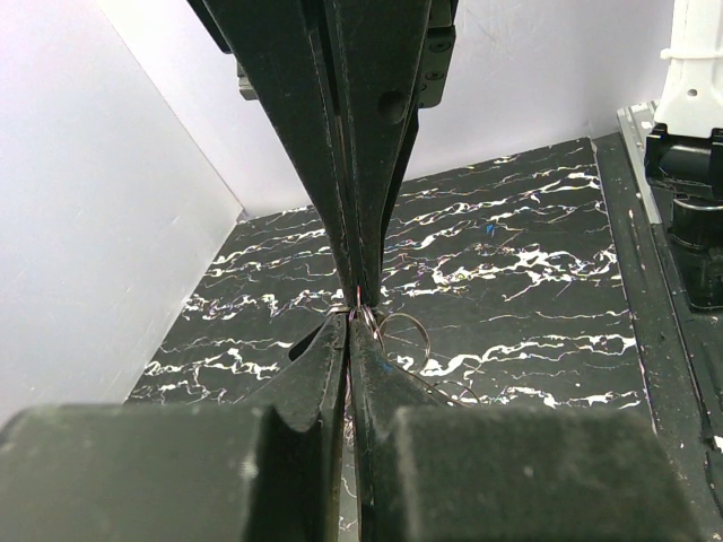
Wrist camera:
distance camera the spot at 377,105
Use inches. Number only. 4.6
distance camera the spot at 50,195
Use inches. Number only. 25.3
distance camera the spot at 96,70
Use inches. Number only. 28.6
distance camera the spot at 672,233
Use inches. Number only. 18.3
